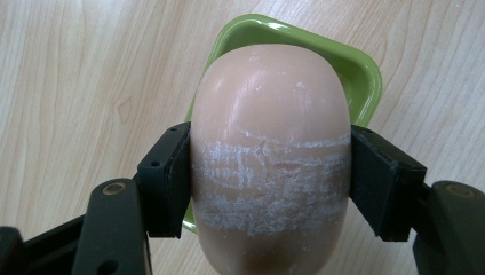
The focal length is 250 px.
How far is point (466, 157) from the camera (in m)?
0.15
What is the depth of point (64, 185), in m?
0.20
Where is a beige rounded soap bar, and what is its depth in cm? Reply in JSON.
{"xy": [270, 131], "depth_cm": 6.8}
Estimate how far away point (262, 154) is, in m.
0.07
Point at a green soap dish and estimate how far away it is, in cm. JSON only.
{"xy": [253, 29], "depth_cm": 13.3}
